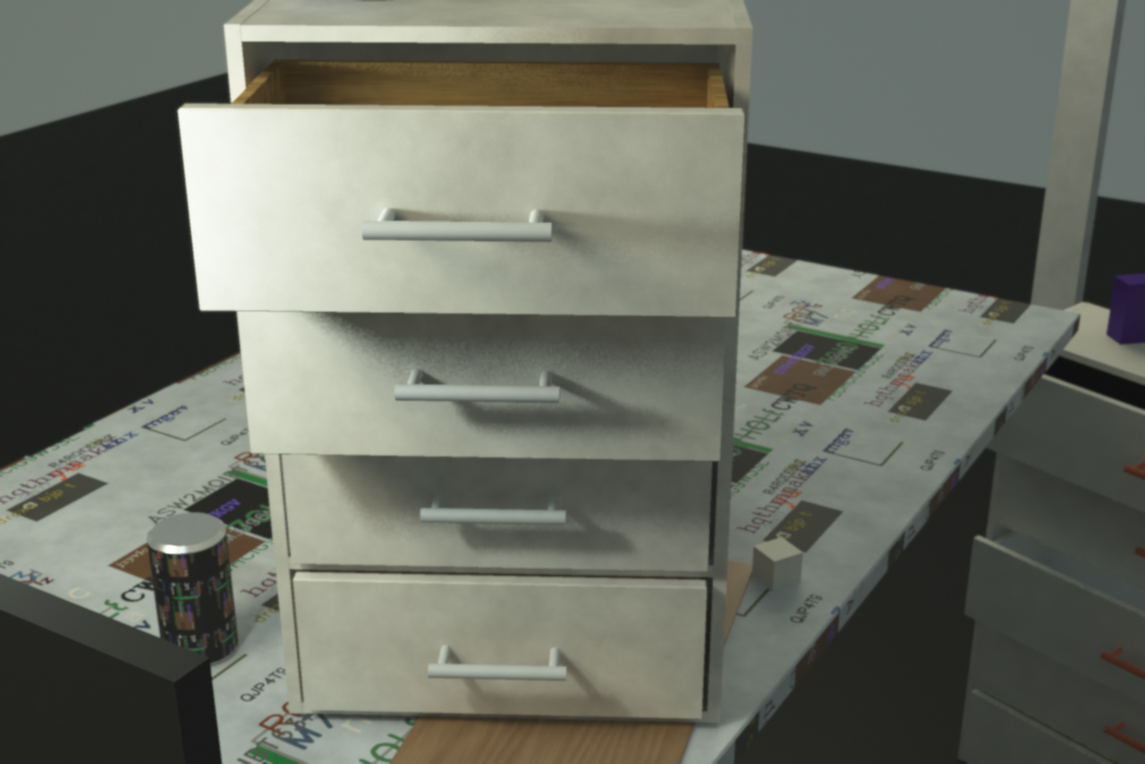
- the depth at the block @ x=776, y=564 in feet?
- 4.7 ft.
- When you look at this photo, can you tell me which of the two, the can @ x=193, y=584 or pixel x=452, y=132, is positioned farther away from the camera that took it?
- The can @ x=193, y=584.
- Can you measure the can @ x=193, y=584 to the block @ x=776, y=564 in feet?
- 1.7 ft.
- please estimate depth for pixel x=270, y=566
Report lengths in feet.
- 4.8 ft.
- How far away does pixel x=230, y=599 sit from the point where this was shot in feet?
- 4.3 ft.
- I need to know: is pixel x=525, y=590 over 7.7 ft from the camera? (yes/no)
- No.
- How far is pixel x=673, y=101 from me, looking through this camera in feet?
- 3.6 ft.
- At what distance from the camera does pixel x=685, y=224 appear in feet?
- 2.9 ft.
